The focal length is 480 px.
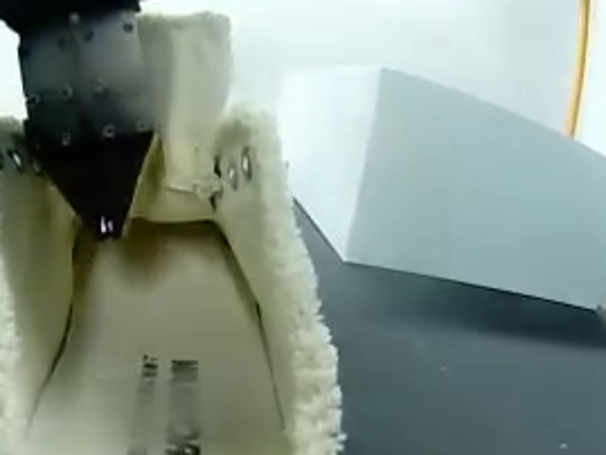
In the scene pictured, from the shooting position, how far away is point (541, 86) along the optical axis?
1610 millimetres

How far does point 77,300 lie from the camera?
0.149 m

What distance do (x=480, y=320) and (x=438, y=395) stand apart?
11.5cm

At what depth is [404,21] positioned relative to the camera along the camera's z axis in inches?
57.05

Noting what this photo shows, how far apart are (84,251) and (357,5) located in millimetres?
1463

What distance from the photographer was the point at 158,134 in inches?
6.71

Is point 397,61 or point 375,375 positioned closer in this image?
point 375,375

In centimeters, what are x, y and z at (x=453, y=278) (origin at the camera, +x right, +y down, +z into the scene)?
(12.3, 3.5, 36.8)

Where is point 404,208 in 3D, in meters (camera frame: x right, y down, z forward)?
(0.074, -0.016, 0.342)

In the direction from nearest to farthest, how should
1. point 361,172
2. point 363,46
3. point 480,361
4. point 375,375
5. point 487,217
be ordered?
1. point 375,375
2. point 480,361
3. point 361,172
4. point 487,217
5. point 363,46

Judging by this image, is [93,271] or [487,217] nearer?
[93,271]

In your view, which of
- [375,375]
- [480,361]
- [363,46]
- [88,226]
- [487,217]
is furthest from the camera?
[363,46]

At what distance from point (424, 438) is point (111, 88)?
171 mm

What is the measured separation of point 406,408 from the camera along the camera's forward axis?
7.36 inches

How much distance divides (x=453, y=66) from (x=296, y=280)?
1.625m

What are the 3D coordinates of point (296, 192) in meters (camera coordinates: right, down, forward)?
(-0.006, -0.036, 0.499)

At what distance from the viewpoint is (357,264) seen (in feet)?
1.131

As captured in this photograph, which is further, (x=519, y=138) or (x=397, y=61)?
(x=397, y=61)

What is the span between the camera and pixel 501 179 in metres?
0.350

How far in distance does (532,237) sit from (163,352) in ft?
1.110

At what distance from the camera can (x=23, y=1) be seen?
0.132 meters

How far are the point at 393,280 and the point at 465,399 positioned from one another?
0.134 metres

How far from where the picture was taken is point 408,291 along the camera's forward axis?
0.317m
